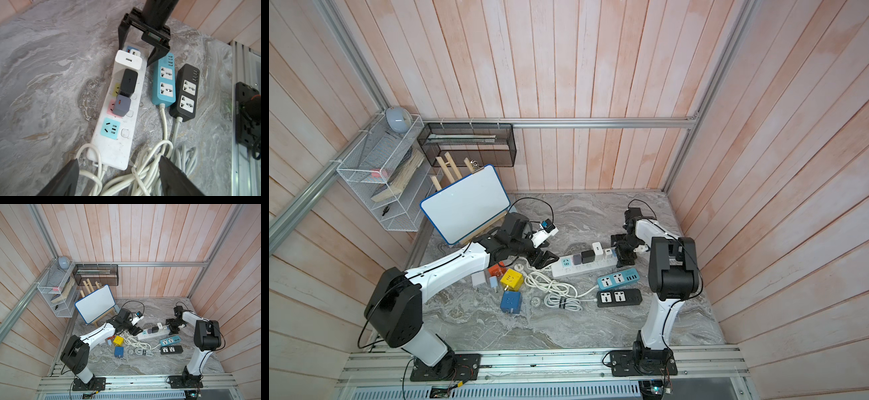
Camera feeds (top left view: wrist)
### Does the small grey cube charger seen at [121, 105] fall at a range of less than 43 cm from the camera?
yes

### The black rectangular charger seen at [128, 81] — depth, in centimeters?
Close to 21.4 cm.

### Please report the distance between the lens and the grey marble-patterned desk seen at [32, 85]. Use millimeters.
It's about 240 mm away.

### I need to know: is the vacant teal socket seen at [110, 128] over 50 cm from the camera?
no

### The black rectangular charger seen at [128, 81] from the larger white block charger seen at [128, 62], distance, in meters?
The distance is about 0.039 m.

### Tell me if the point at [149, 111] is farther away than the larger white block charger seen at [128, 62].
yes

